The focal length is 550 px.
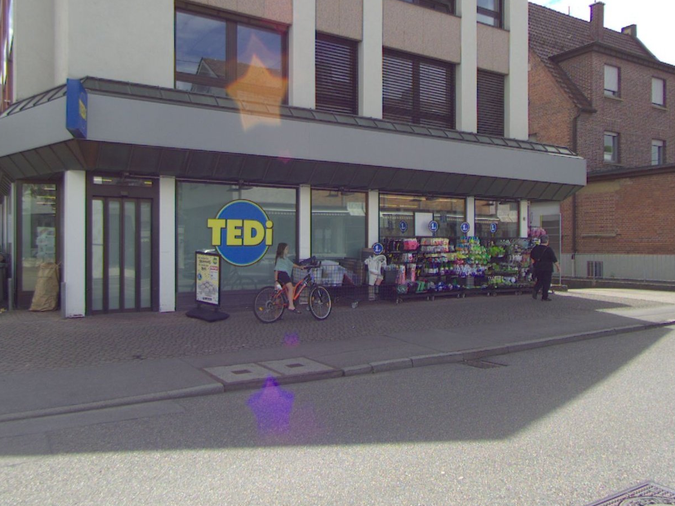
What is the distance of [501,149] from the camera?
559 inches

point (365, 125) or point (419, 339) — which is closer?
point (419, 339)

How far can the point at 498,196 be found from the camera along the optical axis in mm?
15861

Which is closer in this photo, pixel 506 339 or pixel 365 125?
pixel 506 339

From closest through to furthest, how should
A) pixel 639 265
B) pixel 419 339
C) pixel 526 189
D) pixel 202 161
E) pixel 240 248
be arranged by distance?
pixel 419 339 < pixel 202 161 < pixel 240 248 < pixel 526 189 < pixel 639 265

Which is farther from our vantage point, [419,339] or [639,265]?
[639,265]

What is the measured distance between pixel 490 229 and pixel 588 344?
22.9 feet

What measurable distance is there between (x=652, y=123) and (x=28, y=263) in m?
29.0

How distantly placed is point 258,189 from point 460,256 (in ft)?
19.1

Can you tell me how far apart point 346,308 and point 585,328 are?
4337 mm

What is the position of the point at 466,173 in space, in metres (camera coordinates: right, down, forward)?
(3.13, -1.87, 13.66)

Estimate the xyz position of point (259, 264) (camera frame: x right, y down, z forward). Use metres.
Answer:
(-1.67, 0.23, 11.48)

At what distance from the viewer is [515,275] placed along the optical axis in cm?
1573

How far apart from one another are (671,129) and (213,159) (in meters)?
27.8

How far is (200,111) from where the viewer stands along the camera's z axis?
31.5 ft

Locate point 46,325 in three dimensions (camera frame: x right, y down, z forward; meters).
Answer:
(-4.62, 1.10, 8.31)

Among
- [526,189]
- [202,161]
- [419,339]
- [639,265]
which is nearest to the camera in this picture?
[419,339]

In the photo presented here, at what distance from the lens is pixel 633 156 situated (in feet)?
90.1

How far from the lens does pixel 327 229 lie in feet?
41.1

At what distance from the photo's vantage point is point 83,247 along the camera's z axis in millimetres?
9417

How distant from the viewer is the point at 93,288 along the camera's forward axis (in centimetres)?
967

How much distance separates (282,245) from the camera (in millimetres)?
10009

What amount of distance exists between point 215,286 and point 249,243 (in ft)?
3.88
